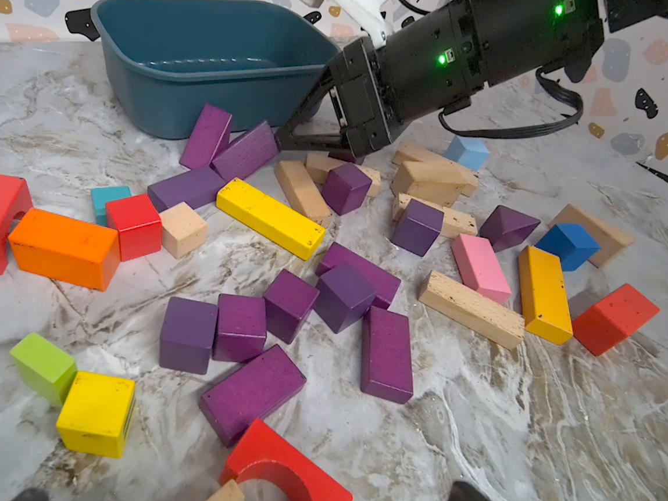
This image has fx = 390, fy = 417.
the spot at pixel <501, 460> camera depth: 25.8 cm.
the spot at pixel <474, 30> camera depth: 26.8 cm.
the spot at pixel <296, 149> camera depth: 33.6 cm.
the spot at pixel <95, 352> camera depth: 19.9 cm.
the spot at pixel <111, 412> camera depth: 15.8 cm.
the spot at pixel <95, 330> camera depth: 20.7 cm.
